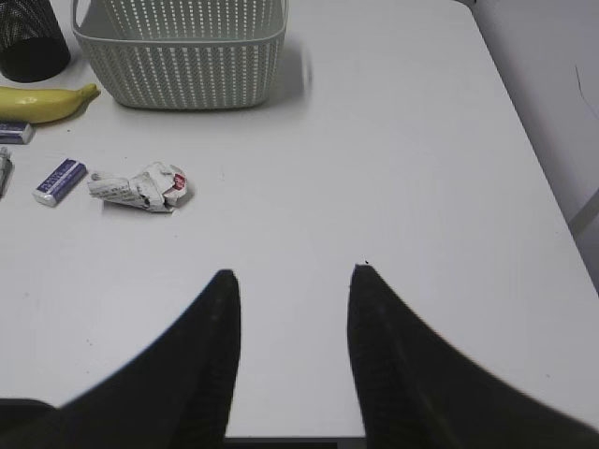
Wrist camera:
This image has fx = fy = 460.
Q: Estimate, in the real 3D scene, the distance from the spot at x=364, y=87 to the waste paper at x=141, y=187. Use a full sentence.
A: In the real scene, the spot at x=364, y=87 and the waste paper at x=141, y=187 are separated by 11 inches, point to point.
Q: how about the waste paper at x=141, y=187, is it farther than 40 inches from the camera
Return a boolean.
A: False
Q: Distance of the spot at x=364, y=87 from the lens? Use a full sentence.
A: The spot at x=364, y=87 sits 21 inches from the camera.
Q: If you measured straight from the spot at x=500, y=158 to the spot at x=227, y=218 with a ruler, what would you get? Use a full sentence.
A: The spot at x=227, y=218 lies at a distance from the spot at x=500, y=158 of about 11 inches.
Q: Can you see whether the spot at x=242, y=110 or the spot at x=559, y=257 is farther from the camera? Use a full sentence.
A: Of the two, the spot at x=242, y=110 and the spot at x=559, y=257, the farther is the spot at x=242, y=110.
